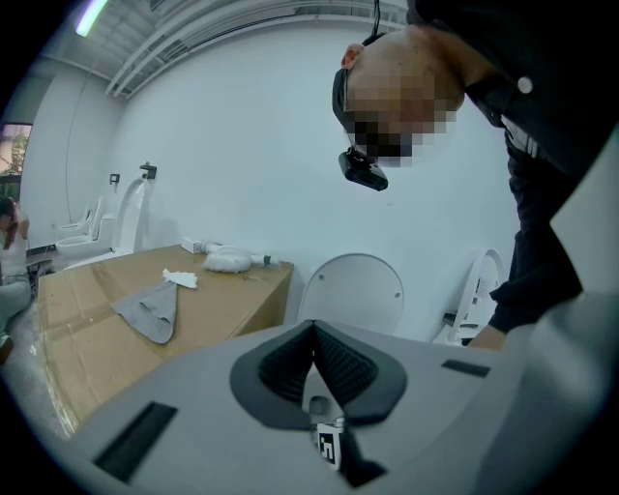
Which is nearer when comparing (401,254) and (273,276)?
(273,276)

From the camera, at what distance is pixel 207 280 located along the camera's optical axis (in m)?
0.404

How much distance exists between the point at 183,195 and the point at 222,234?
1.404ft

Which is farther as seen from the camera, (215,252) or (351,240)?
(351,240)

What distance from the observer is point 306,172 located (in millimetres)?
630

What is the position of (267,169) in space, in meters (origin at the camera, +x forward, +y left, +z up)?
(0.650, 0.206, 0.392)

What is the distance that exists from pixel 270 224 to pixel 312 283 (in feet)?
1.229

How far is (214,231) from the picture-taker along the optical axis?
73.8cm

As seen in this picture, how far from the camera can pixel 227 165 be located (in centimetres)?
67.1

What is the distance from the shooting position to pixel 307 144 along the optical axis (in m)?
0.609

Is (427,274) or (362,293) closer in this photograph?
(362,293)

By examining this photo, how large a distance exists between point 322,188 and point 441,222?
625mm

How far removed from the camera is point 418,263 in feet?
2.057

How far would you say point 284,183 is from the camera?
25.57 inches

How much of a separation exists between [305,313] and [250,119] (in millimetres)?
999

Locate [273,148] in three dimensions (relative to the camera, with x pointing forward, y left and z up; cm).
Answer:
(63.0, 18.0, 50.3)

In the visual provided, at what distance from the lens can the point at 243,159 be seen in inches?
25.81

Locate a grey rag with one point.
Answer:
(150, 310)
